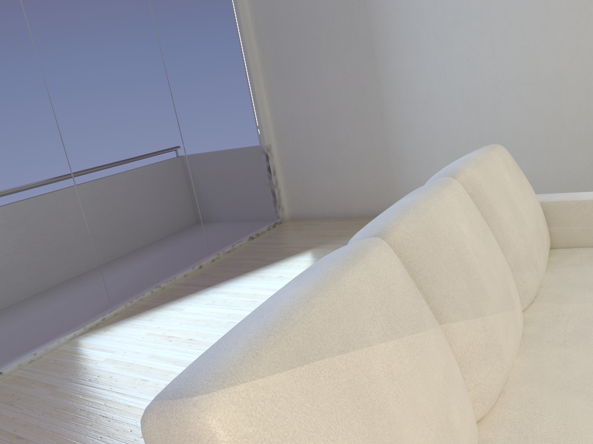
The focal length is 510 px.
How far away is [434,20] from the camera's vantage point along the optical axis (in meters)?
3.84

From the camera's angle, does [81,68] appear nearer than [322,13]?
Yes

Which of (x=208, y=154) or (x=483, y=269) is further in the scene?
(x=208, y=154)

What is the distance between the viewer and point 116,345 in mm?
2921

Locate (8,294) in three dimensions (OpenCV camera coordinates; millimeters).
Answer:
(-1599, 403, 2850)

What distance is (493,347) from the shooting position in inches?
49.3

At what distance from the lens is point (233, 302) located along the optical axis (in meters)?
3.23

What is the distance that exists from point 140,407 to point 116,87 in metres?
2.19

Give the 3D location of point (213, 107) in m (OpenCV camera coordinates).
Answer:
(-0.69, -0.95, 4.28)

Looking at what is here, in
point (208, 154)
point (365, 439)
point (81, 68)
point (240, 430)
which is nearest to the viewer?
point (240, 430)

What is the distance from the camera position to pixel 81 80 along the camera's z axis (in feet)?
10.7

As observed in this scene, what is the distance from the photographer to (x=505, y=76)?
370 cm

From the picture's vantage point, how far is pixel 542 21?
3478 millimetres

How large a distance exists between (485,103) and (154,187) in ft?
8.29

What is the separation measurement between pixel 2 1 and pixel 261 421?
3.09 m

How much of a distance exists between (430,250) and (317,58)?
355 cm

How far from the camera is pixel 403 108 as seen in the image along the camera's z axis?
416 centimetres

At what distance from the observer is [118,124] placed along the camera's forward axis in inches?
137

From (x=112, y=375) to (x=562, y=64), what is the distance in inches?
135

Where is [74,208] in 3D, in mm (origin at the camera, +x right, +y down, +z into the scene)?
(-1383, -81, 3199)

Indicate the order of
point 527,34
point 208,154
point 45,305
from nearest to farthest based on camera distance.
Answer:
1. point 45,305
2. point 527,34
3. point 208,154

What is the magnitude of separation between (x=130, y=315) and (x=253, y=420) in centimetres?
290
